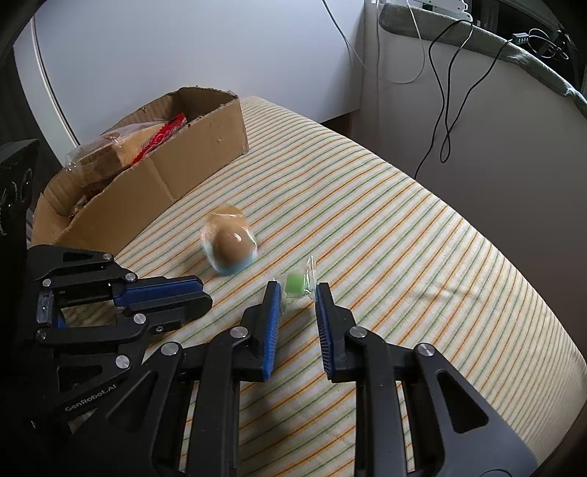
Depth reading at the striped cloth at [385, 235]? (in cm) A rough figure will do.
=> 15 cm
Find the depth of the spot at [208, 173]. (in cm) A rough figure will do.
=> 19 cm
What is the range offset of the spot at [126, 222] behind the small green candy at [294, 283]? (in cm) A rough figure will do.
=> 3 cm
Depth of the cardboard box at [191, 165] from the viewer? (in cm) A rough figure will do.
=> 17 cm
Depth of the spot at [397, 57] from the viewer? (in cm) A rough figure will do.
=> 34 cm
